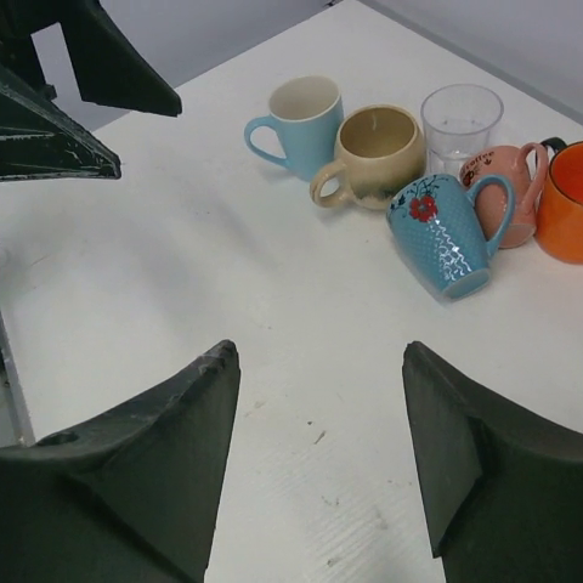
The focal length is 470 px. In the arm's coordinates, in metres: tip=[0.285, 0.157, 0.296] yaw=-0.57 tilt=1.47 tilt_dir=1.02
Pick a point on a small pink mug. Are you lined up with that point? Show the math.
Small pink mug: pixel (507, 160)
Where the gripper would land if lowered vertically: (381, 505)
Gap right in the image ~ 0.146 m
Gap up in the image ~ 0.300 m
Image right, in the arm's axes = (cos(yaw), sin(yaw)) = (cos(-0.57), sin(-0.57)) = (0.842, -0.540)
Image up, in the arm's axes = (-sin(yaw), cos(yaw)) = (0.540, 0.842)
Move = gap right * image right + gap up * image up = 0.146 * (0.842, -0.540) + 0.300 * (0.540, 0.842) = (0.285, 0.174) m
New position = tip + move = (0.285, 0.157) + (0.285, 0.174) = (0.570, 0.331) m
Distance to move = sqrt(0.285**2 + 0.174**2) = 0.334 m
Lined up (within 0.02 m)? 0.334 >= 0.02, so no
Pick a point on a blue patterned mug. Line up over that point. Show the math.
Blue patterned mug: pixel (430, 215)
Where the gripper would land if lowered vertically: (381, 505)
Gap right in the image ~ 0.063 m
Gap up in the image ~ 0.233 m
Image right, in the arm's axes = (cos(yaw), sin(yaw)) = (cos(-0.57), sin(-0.57)) = (0.842, -0.540)
Image up, in the arm's axes = (-sin(yaw), cos(yaw)) = (0.540, 0.842)
Move = gap right * image right + gap up * image up = 0.063 * (0.842, -0.540) + 0.233 * (0.540, 0.842) = (0.179, 0.162) m
New position = tip + move = (0.285, 0.157) + (0.179, 0.162) = (0.464, 0.319) m
Distance to move = sqrt(0.179**2 + 0.162**2) = 0.241 m
Lined up before the move (within 0.02 m)? 0.241 >= 0.02, so no
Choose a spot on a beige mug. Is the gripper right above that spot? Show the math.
Beige mug: pixel (379, 142)
Where the gripper would land if lowered vertically: (381, 505)
Gap right in the image ~ 0.023 m
Gap up in the image ~ 0.376 m
Image right, in the arm's axes = (cos(yaw), sin(yaw)) = (cos(-0.57), sin(-0.57)) = (0.842, -0.540)
Image up, in the arm's axes = (-sin(yaw), cos(yaw)) = (0.540, 0.842)
Move = gap right * image right + gap up * image up = 0.023 * (0.842, -0.540) + 0.376 * (0.540, 0.842) = (0.222, 0.304) m
New position = tip + move = (0.285, 0.157) + (0.222, 0.304) = (0.507, 0.461) m
Distance to move = sqrt(0.222**2 + 0.304**2) = 0.376 m
Lined up (within 0.02 m)? 0.376 >= 0.02, so no
